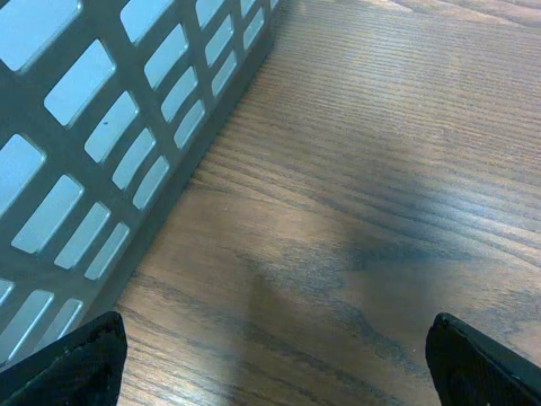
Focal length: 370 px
Let me know the depth of the spot at (336, 291). (Unit: centimeters)
Roughly 18.7 cm
How far is the spot at (507, 97) from me, looking through this camera? (Unit: centimeters)
Roughly 22.8 cm
What's the distance from my viewpoint to the spot at (420, 235)? (Unit: centimeters)
Roughly 19.6 cm
Estimate depth: the spot at (337, 82). (Unit: centimeters)
Roughly 24.5 cm
